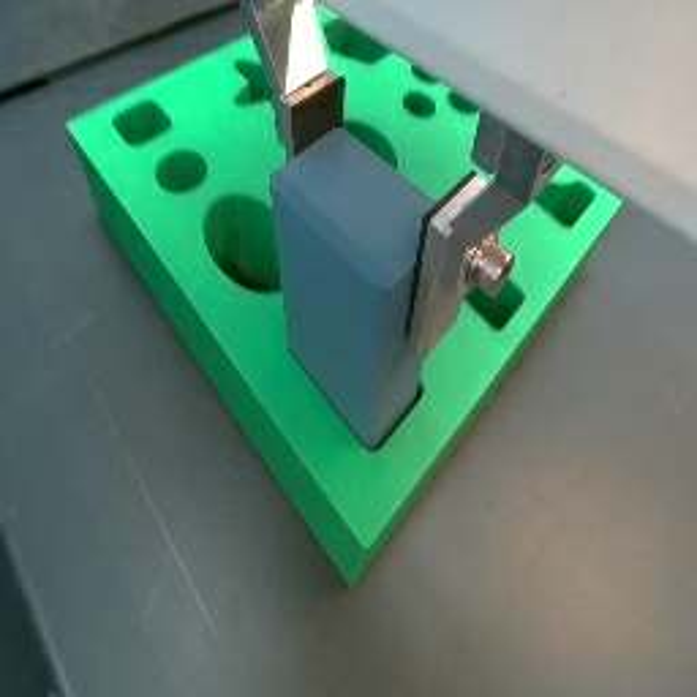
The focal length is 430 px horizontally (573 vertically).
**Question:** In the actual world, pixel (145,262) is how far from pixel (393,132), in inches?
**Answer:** Around 5.9 inches, point to point.

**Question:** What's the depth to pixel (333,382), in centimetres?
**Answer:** I'd say 16.0 centimetres.

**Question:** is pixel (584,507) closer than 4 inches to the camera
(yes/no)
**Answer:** no

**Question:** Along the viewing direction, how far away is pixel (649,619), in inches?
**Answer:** 7.6 inches from the camera.

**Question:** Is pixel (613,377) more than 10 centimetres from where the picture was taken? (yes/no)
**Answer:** yes

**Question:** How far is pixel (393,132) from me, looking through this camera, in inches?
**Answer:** The depth is 9.9 inches.

